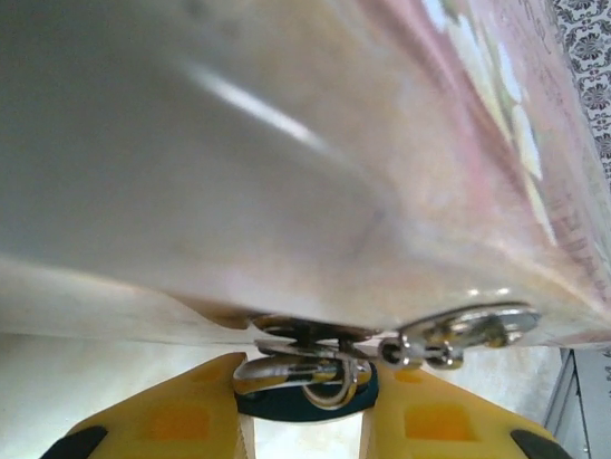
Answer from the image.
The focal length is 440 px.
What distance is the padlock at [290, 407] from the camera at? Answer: 3.0 in.
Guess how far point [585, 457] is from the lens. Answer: 23.5 in.
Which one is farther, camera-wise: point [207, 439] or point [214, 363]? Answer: Point [214, 363].
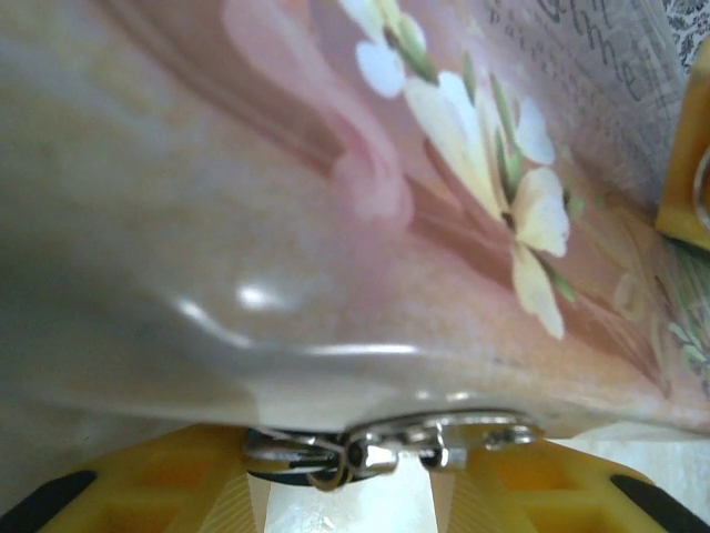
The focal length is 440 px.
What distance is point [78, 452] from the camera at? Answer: 3.4 in.
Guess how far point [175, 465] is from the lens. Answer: 2.8 in.
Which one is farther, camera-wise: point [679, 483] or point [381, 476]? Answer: Point [679, 483].
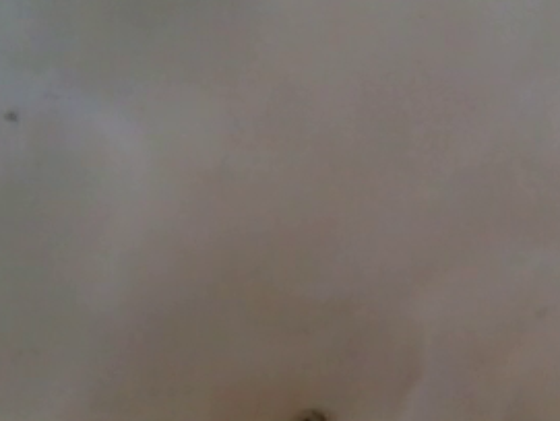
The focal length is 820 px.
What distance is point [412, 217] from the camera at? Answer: 2.9 in.
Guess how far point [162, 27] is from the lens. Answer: 2.9 in.
